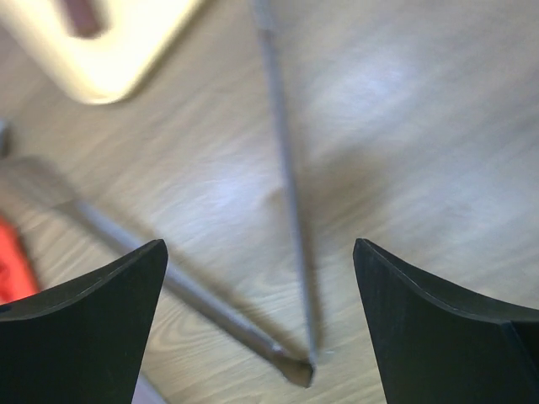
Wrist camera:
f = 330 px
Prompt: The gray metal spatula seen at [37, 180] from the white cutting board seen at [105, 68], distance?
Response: 11.3 cm

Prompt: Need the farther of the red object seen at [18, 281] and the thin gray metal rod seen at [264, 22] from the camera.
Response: the red object

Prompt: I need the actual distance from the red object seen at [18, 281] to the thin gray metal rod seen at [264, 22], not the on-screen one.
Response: 28.9 cm

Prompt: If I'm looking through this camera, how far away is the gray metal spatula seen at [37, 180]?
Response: 26.8 cm

